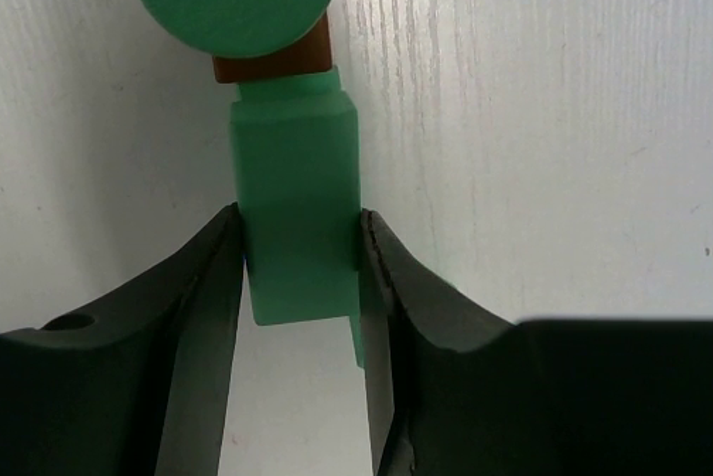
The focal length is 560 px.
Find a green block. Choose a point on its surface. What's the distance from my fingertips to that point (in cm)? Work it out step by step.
Where the fingertips would meet: pixel (303, 222), depth ≈ 14.9 cm
Green block: pixel (293, 126), depth ≈ 12.8 cm
Ahead = object depth − fingertip depth = 12.8 − 14.9 = -2.1 cm
Right of the fingertips ≈ -0.1 cm
Down from the fingertips ≈ -2.4 cm
Total distance = √(ahead² + right² + down²) = √((-2.1)² + (-0.1)² + (-2.4)²) = 3.2 cm
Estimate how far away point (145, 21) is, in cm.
16.0
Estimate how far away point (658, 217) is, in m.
0.194
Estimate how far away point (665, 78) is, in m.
0.177
